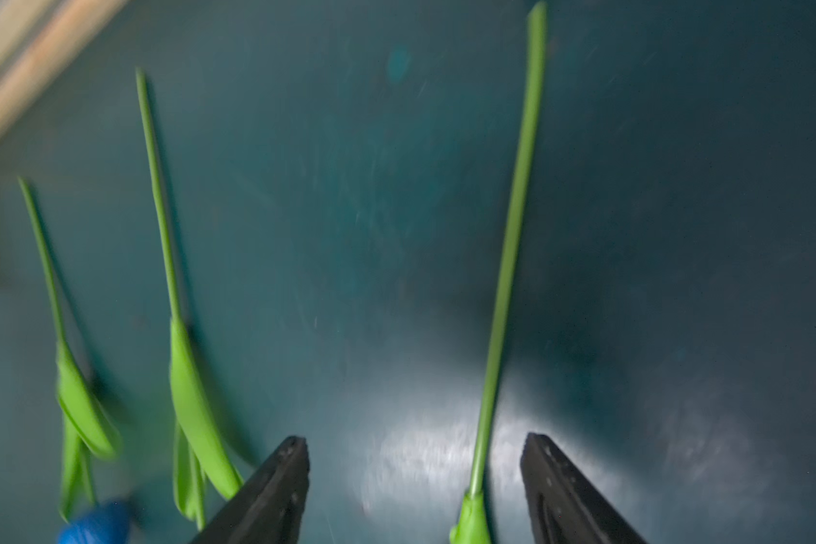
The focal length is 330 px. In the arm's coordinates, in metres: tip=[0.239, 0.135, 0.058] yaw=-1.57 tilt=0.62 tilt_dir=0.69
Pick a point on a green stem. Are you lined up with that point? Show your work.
Green stem: pixel (142, 79)
Going straight down, the gripper lands at: (458, 400)
Error right in the picture ≈ -0.232 m
Error up in the picture ≈ 0.178 m
Picture right, in the arm's axes = (cos(yaw), sin(yaw)) = (cos(-1.57), sin(-1.57)) = (0.001, -1.000)
Picture up, in the arm's axes = (-sin(yaw), cos(yaw)) = (1.000, 0.001)
Move = error right × picture right + error up × picture up = -0.232 × (0.001, -1.000) + 0.178 × (1.000, 0.001) = (0.178, 0.232) m
New position = tip + move = (0.239, 0.135) + (0.178, 0.232) = (0.417, 0.367) m
Length of the move = √(0.178² + 0.232²) = 0.292 m
Lined up (within 0.02 m)? 0.292 ≥ 0.02, so no
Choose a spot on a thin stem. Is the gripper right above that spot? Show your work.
Thin stem: pixel (26, 188)
Going straight down, the gripper lands at: (458, 400)
Error right in the picture ≈ -0.426 m
Error up in the picture ≈ 0.124 m
Picture right, in the arm's axes = (cos(yaw), sin(yaw)) = (cos(-1.57), sin(-1.57)) = (0.001, -1.000)
Picture up, in the arm's axes = (-sin(yaw), cos(yaw)) = (1.000, 0.001)
Move = error right × picture right + error up × picture up = -0.426 × (0.001, -1.000) + 0.124 × (1.000, 0.001) = (0.124, 0.426) m
New position = tip + move = (0.239, 0.135) + (0.124, 0.426) = (0.363, 0.561) m
Length of the move = √(0.124² + 0.426²) = 0.444 m
Lined up (within 0.02 m)? 0.444 ≥ 0.02, so no
